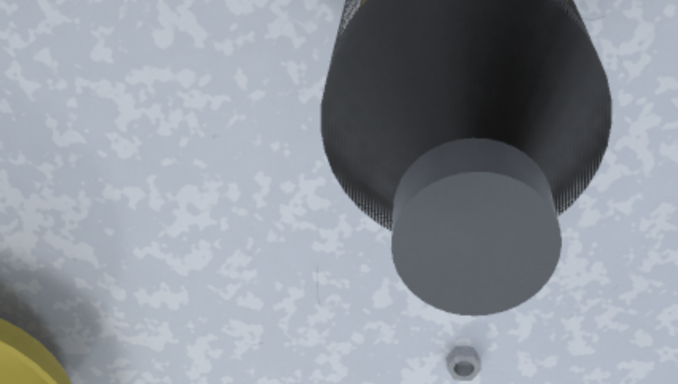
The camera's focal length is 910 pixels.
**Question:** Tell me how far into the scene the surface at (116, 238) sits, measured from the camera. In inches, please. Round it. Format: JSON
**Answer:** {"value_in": 14}

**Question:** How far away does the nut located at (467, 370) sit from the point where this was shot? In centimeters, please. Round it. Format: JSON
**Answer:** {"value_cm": 38}

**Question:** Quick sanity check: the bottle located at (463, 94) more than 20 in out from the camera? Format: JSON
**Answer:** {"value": false}

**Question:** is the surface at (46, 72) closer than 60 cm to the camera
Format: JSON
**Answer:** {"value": true}

